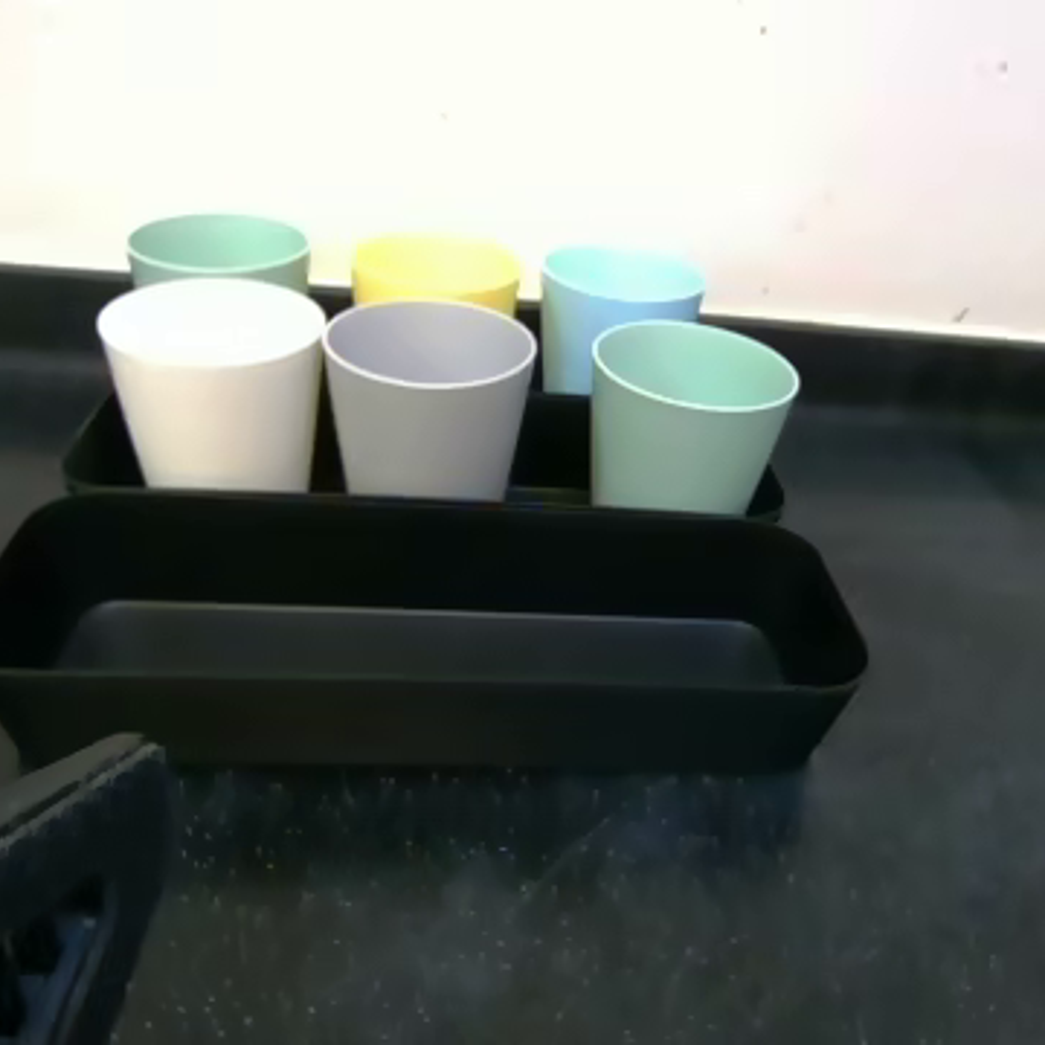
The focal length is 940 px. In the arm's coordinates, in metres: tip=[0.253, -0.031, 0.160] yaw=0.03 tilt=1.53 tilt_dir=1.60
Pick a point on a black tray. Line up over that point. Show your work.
Black tray: at (410, 628)
Where the gripper would land: below the image
Gap right in the image ≈ -0.056 m
Gap up in the image ≈ 0.207 m
Image right, in the arm's axes = (cos(yaw), sin(yaw)) = (cos(0.03), sin(0.03)) = (1.000, 0.030)
Image up, in the arm's axes = (-sin(yaw), cos(yaw)) = (-0.030, 1.000)
Move = gap right × image right + gap up × image up = -0.056 × (1.000, 0.030) + 0.207 × (-0.030, 1.000) = (-0.062, 0.205) m
Target = tip + move = (0.253, -0.031) + (-0.062, 0.205) = (0.191, 0.174) m
Distance to move = √((-0.062)² + 0.205²) = 0.214 m
Lined up before moving (within 0.02 m)? 0.214 ≥ 0.02, so no
